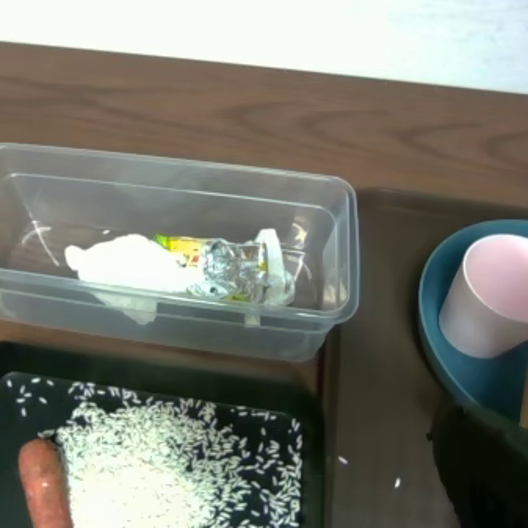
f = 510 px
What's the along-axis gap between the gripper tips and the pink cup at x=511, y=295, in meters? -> About 0.243 meters.
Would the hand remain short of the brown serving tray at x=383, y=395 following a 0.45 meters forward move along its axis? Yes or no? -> no
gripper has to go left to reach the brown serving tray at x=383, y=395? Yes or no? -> no
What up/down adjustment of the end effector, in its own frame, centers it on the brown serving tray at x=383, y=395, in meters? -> It's 0.208 meters down.
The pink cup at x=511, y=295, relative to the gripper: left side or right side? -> My answer: right.
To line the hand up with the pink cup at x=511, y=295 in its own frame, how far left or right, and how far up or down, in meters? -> It's 0.232 meters right and 0.117 meters down.
